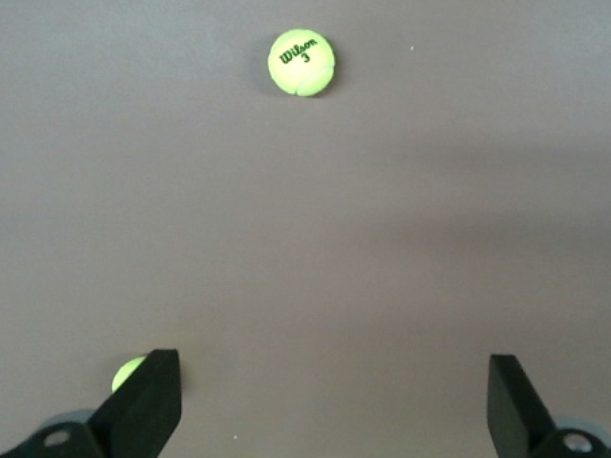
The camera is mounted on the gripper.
What would it take, sideways and vertically, for the arm to point at the tennis ball located at (302,61)?

0.056 m to the left; 0.154 m up

find the forward offset of the tennis ball located at (302,61) from the fingertips along the gripper's axis

0.372 m

